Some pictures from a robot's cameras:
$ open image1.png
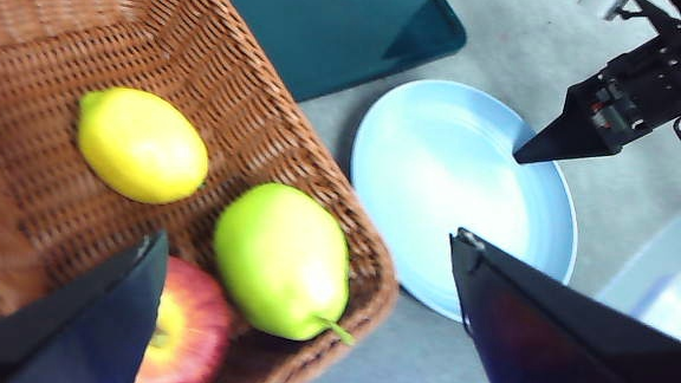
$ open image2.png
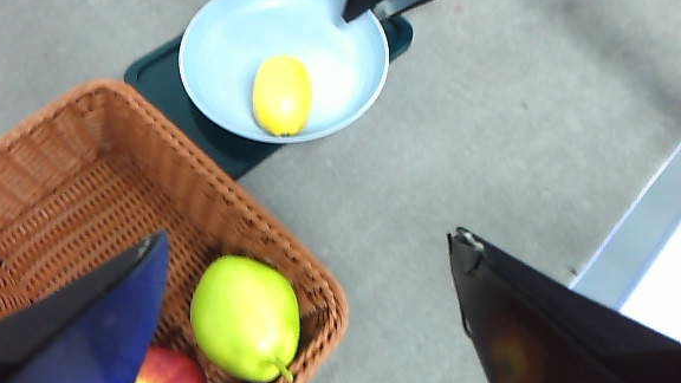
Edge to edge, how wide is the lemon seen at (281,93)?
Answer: It measures about 2.1 inches.
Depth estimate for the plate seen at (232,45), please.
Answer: Depth: 21.9 inches.
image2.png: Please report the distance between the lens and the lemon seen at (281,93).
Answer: It's 18.5 inches away.
